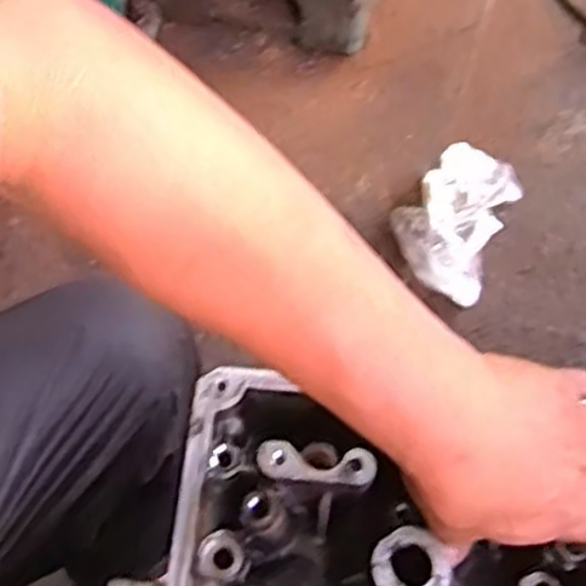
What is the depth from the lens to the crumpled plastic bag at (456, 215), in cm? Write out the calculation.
Opposite edges: (486, 152), (420, 283)
Real size across the line of sight ≈ 19.2 cm
Apparent size = √((486 − 420)² + (283 − 152)²) = 147 px
Focal length ≈ 850 px
Distance from the camera = focal length × real size / apparent size = 850 × 19.2 / 147 = 111.0 cm
